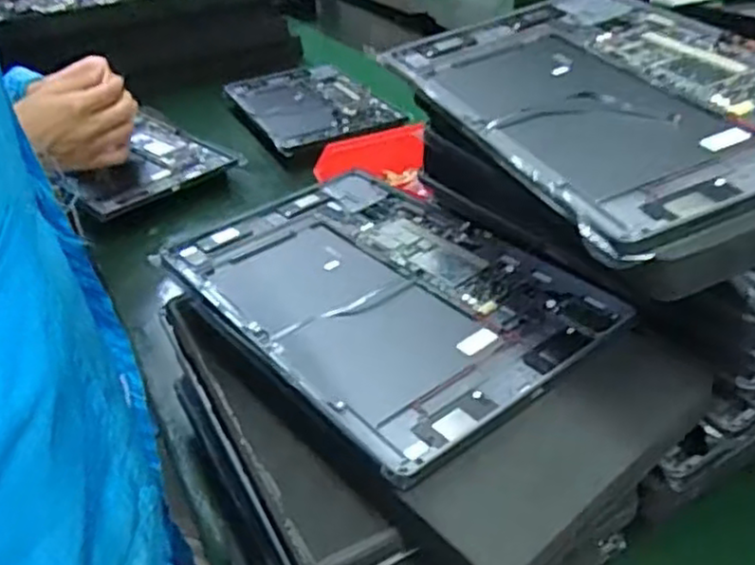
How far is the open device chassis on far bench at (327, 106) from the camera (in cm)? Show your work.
Endpoints: (224, 86), (409, 120)
Actual size ≈ 24.3 cm
Apparent size = √((409 - 224)² + (120 - 86)²) = 188 px
Focal length ≈ 700 px
Distance = focal length · actual size / apparent size = 700 · 24.3 / 188 = 90.5 cm
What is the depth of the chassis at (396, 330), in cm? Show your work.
Endpoints: (163, 255), (631, 315)
Actual size ≈ 28.2 cm
Apparent size = √((631 - 163)² + (315 - 255)²) = 472 px
Distance = focal length · actual size / apparent size = 700 · 28.2 / 472 = 41.8 cm
